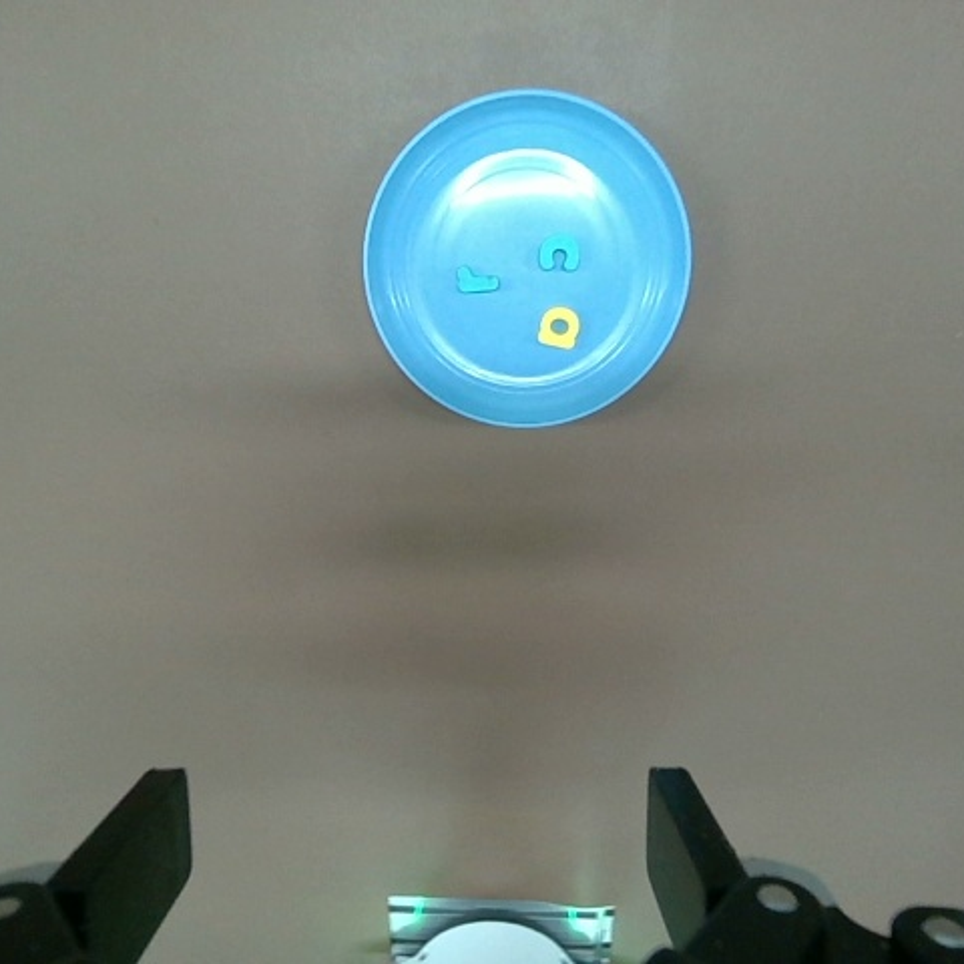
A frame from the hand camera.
To get my fingers lined up with the blue plate near [529, 235], which way and how far do I move sideways? Measure in centimeters. Right by 4.6cm
How much further along its pointing direction must the tool tip go to reach the level of the blue plate near [529, 235]? Measure in centimeters. About 33.7cm
Up or down in my own frame, to aim at the blue plate near [529, 235]? Up
